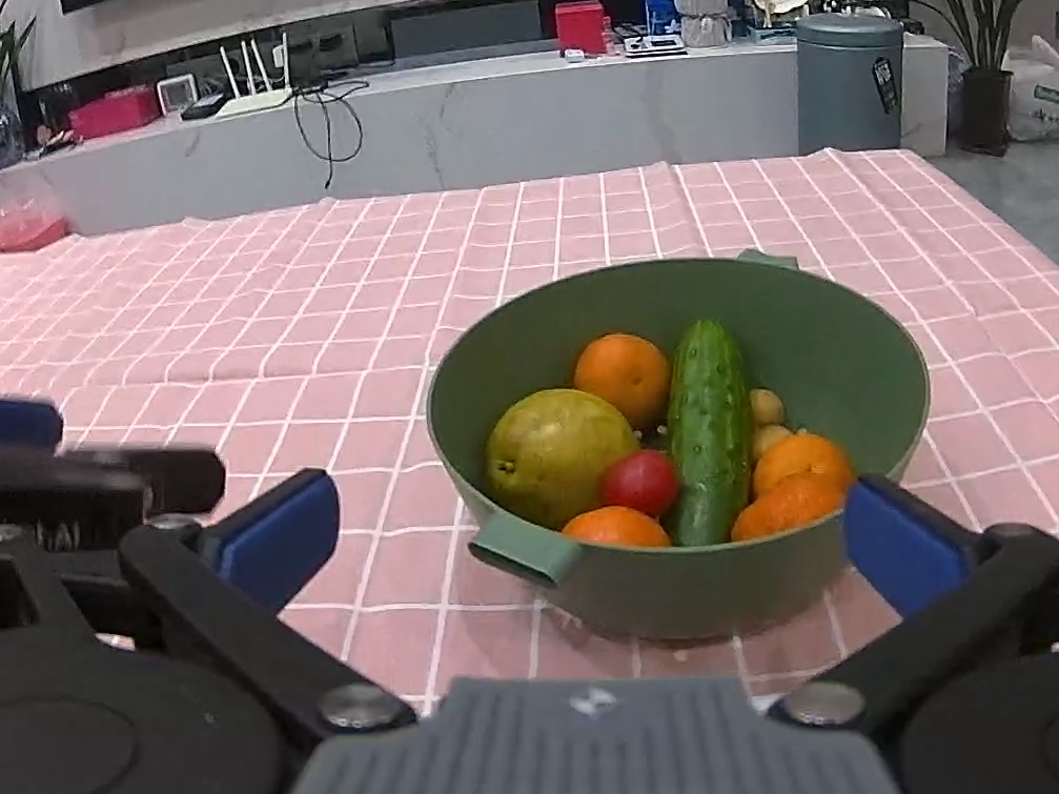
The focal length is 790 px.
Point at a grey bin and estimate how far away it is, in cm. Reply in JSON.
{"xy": [851, 83], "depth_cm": 161.2}
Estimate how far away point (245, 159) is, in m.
1.85
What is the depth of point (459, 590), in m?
0.27
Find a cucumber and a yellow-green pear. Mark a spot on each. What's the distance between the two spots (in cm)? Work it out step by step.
Cucumber: at (709, 430), depth ≈ 31.0 cm
Yellow-green pear: at (559, 456), depth ≈ 28.2 cm
Difference in the image plane ≈ 5.8 cm
Depth difference = 31.0 - 28.2 = 2.8 cm
Straight-line distance = √(difference in the image plane² + depth difference²) = √(5.8² + 2.8²) = 6.4 cm
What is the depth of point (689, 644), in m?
0.24
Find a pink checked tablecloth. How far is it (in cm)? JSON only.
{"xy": [291, 320], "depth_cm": 48.1}
